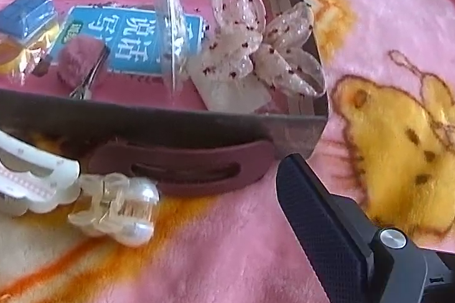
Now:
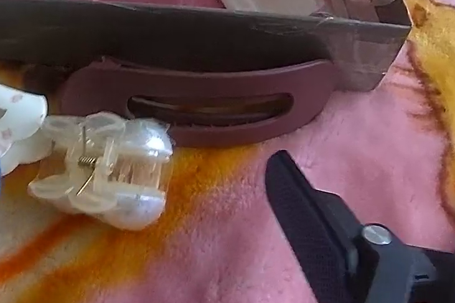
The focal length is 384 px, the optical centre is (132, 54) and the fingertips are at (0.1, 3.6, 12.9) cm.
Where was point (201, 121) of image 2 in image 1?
[179, 180]
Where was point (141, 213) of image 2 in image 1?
[138, 235]
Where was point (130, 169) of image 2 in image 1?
[131, 208]
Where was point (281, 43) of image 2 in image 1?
[235, 130]
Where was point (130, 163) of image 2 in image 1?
[132, 204]
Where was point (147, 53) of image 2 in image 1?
[145, 135]
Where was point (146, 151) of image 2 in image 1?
[142, 197]
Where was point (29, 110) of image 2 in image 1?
[68, 170]
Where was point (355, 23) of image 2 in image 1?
[284, 117]
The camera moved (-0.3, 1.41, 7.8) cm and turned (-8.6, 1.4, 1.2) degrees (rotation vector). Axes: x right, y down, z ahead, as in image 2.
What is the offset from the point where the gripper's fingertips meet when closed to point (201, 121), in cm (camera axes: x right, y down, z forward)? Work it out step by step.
Same point in image 1: (179, 180)
Lens distortion: too large to triangulate
Depth by eye: about 13.7 cm
Right of the camera = (x - centre x) * depth / focal length = (201 - 132) * 13.7 / 384 = 2.5 cm
Down from the camera = (y - centre y) * depth / focal length = (121 - 54) * 13.7 / 384 = 2.4 cm
Offset = (right, down, depth) - fingertips = (2.5, 2.4, 13.7) - (0.1, 3.6, 12.9) = (2.4, -1.2, 0.8) cm
Between the fingers? maybe
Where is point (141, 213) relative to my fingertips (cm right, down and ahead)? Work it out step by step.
Same point in image 1: (138, 235)
Lens distortion: too large to triangulate
Depth by eye: about 11.4 cm
Right of the camera: about 0.3 cm
Down from the camera: about 5.1 cm
Offset = (right, down, depth) - fingertips = (0.3, 5.1, 11.4) - (0.1, 3.6, 12.9) = (0.2, 1.5, -1.5) cm
Between the fingers? yes
